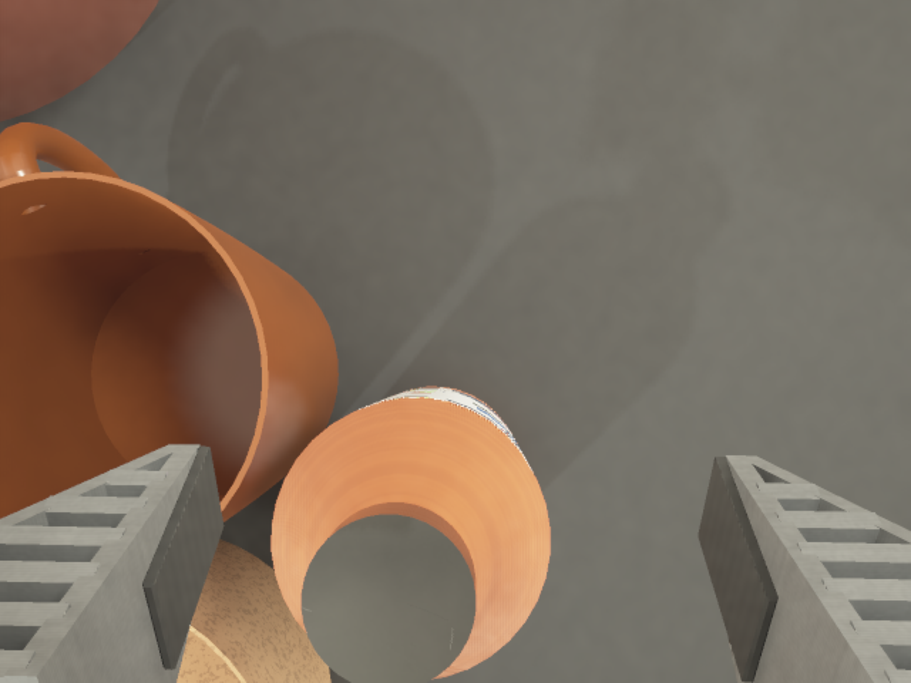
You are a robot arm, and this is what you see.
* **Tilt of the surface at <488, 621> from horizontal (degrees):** 61
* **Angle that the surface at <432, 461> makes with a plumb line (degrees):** 29
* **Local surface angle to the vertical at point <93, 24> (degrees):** 14
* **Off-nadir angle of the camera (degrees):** 2
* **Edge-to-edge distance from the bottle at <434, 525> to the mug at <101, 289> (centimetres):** 0.8
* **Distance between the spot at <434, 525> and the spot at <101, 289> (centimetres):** 20.3
